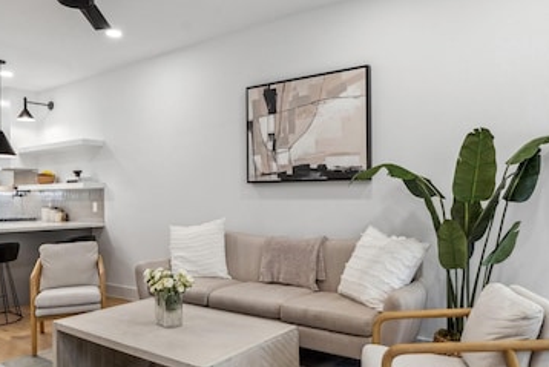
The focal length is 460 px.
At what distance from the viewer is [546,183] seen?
314cm

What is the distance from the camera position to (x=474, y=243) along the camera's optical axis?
323 cm

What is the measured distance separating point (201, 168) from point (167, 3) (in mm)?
1654

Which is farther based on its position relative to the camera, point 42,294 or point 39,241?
point 39,241

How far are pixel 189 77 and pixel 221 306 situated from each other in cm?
258

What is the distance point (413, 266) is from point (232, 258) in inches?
68.8

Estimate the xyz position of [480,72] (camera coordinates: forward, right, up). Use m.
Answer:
(3.40, 1.45, 0.78)

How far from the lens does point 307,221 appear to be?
4140 mm

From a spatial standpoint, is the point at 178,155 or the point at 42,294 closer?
the point at 42,294

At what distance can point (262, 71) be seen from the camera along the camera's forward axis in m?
4.45

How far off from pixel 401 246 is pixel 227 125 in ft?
7.24

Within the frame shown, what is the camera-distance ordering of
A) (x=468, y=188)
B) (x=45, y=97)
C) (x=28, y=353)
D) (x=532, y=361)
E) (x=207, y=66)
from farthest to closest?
(x=45, y=97) > (x=207, y=66) > (x=28, y=353) > (x=468, y=188) > (x=532, y=361)

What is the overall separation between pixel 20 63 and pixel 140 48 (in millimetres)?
1575

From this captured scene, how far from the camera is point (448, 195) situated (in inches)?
137

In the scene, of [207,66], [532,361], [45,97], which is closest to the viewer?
[532,361]

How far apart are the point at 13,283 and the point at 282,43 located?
391 centimetres

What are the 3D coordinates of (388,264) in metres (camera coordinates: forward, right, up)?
(3.19, 0.77, -0.56)

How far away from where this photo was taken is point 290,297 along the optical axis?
3.46 m

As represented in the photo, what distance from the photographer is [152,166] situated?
5.29 meters

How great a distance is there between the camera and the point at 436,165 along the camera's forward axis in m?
3.55

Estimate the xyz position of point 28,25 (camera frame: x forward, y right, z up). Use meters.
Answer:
(4.22, -2.28, 1.45)

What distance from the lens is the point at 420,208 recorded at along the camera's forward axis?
11.7 feet

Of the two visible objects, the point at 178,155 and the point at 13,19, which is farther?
the point at 178,155
